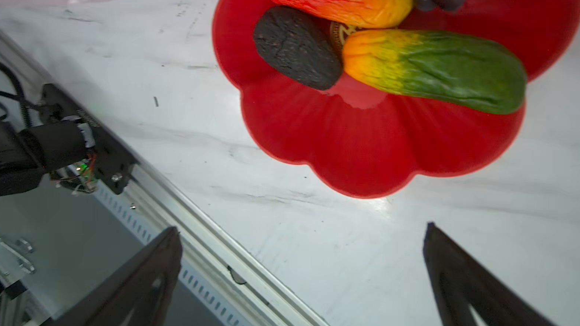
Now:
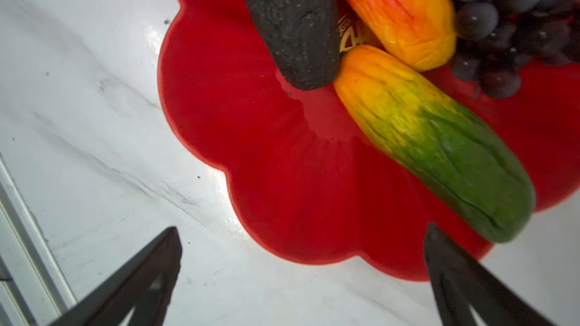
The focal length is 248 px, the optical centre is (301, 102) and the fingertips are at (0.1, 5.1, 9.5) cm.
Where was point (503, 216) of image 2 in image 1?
[496, 92]
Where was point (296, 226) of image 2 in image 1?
[370, 174]
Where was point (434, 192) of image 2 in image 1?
[449, 102]
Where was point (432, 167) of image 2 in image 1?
[427, 88]
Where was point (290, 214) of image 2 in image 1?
[362, 169]
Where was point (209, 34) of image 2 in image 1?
[261, 92]
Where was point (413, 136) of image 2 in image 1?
[403, 76]
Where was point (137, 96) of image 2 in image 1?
[249, 148]
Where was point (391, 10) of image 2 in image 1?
[347, 7]
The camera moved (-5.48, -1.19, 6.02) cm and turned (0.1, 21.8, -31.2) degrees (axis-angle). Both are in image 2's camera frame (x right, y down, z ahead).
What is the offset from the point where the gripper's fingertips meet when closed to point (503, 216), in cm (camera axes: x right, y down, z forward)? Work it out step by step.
Match in image 1: (496, 92)
Lens distortion: small
With the camera's turn undone = (496, 92) rotated by (-0.1, -21.8, 31.2) degrees = (360, 156)
Parallax in x = 360 − 503 = -143 px
Pixels from centre = 360 − 301 = 59 px
Depth = (focal length × move right − pixels from centre × move ahead) / parallax = (248 × (-5.48) − 59 × 6.02) / (-143) = (-1359.04 − 355.18) / (-143) = -1714.22 / (-143) = 12.0 cm
Right of the camera ≈ 9.8 cm
Down from the camera ≈ 5.1 cm
From the fingertips = (right, down, depth) − fingertips = (9.8, 5.1, 12.0) − (0.1, 5.1, 9.5) = (9.7, 0.0, 2.5) cm
If I closed now, would that point be between the fingertips? no
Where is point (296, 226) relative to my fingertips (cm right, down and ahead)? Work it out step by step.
Match in image 1: (370, 174)
Lens distortion: small
With the camera's turn undone = (370, 174) rotated by (-0.1, -21.8, 31.2) degrees = (231, 174)
Parallax in x = 231 − 296 = -65 px
Pixels from centre = 231 − 301 = -70 px
Depth = (focal length × move right − pixels from centre × move ahead) / parallax = (248 × (-5.48) − (-70) × 6.02) / (-65) = (-1359.04 − (-421.4)) / (-65) = -937.64 / (-65) = 14.4 cm
Right of the camera ≈ -0.3 cm
Down from the camera ≈ 6.7 cm
From the fingertips = (right, down, depth) − fingertips = (-0.3, 6.7, 14.4) − (0.1, 5.1, 9.5) = (-0.4, 1.6, 4.9) cm
If I closed now, would that point be between the fingertips? no
